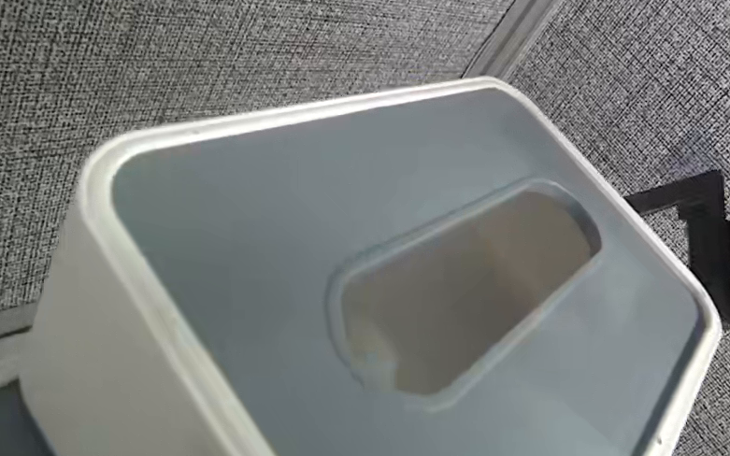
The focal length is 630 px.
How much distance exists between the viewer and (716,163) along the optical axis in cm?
63.8

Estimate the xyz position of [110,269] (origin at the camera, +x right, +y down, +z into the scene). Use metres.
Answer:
(-0.042, 0.006, 0.116)

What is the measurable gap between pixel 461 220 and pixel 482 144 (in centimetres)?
3.4

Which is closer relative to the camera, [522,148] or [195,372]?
[195,372]

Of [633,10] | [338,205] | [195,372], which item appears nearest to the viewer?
[195,372]

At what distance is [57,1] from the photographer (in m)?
0.431

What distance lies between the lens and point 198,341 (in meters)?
0.114

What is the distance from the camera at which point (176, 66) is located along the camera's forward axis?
534 millimetres

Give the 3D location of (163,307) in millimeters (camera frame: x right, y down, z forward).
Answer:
(-33, 12, 115)

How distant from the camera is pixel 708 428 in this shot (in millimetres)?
704

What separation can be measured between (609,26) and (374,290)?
0.665m

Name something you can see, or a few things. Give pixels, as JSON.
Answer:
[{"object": "top box", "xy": [419, 366]}]

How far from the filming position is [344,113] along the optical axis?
166mm

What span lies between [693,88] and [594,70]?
0.388 ft

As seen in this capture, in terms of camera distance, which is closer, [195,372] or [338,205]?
[195,372]

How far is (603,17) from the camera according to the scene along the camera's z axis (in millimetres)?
695

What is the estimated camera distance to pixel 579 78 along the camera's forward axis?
73.1 centimetres

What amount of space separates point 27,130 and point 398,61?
0.373 m
